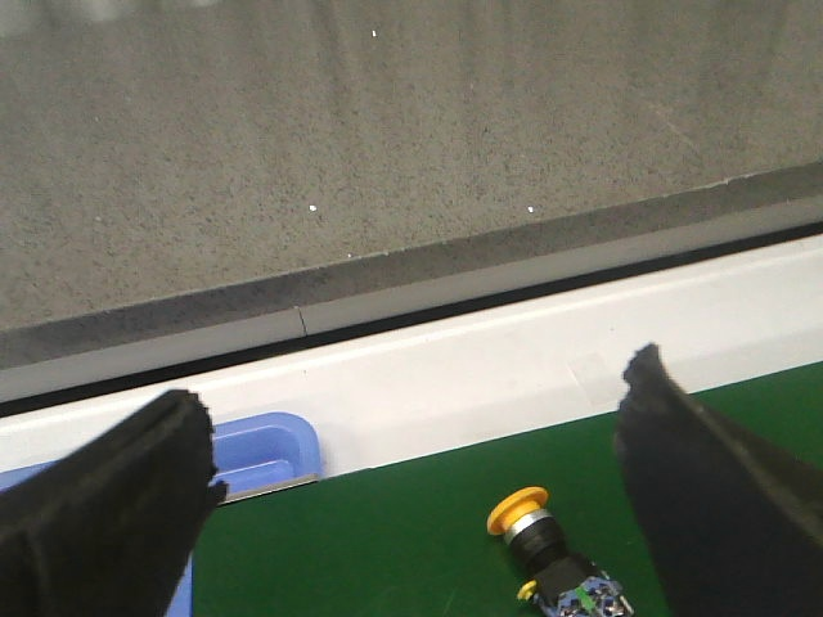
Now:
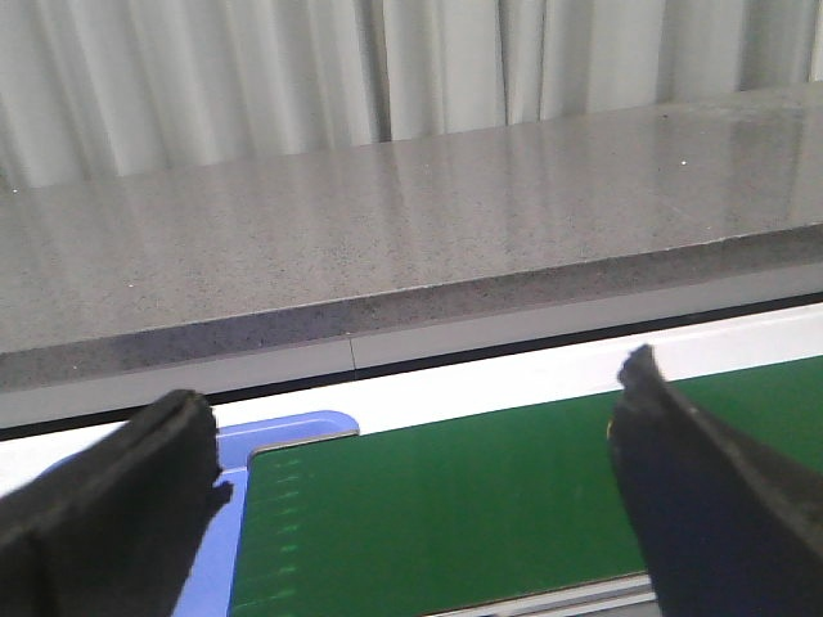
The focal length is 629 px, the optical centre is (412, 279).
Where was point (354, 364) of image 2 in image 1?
[305, 331]
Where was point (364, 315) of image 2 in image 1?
[313, 287]
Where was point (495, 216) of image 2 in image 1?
[462, 131]
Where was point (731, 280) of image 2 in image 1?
[727, 220]
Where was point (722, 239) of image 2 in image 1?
[726, 181]
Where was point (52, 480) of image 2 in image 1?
on the gripper
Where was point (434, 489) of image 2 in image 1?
[410, 564]
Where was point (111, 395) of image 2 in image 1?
[18, 387]
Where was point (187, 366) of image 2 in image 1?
[105, 353]
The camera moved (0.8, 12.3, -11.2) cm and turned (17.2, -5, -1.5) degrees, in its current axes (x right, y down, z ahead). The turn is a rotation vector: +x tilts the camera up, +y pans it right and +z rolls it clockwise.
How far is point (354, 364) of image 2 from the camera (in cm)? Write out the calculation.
Match in image 1: (305, 331)
Lens distortion: small
Without the rotation = (305, 331) rotated by (-17.2, 5, 1.5) degrees = (351, 528)
Disparity in y = 528 - 364 = 164 px
Pixels from centre = 528 - 279 = 249 px
Depth = (focal length * move down - pixels from centre * move ahead) / disparity = (629 * 12.3 - 249 * (-11.2)) / 164 = (7736.7 - (-2788.8)) / 164 = 10525.5 / 164 = 64.2 cm
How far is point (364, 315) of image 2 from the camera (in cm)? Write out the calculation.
Match in image 1: (313, 287)
Lens distortion: small
Without the rotation = (313, 287) rotated by (-17.2, 5, 1.5) degrees = (363, 479)
Disparity in y = 479 - 315 = 164 px
Pixels from centre = 479 - 279 = 200 px
Depth = (focal length * move down - pixels from centre * move ahead) / disparity = (629 * 12.3 - 200 * (-11.2)) / 164 = (7736.7 - (-2240)) / 164 = 9976.7 / 164 = 60.8 cm
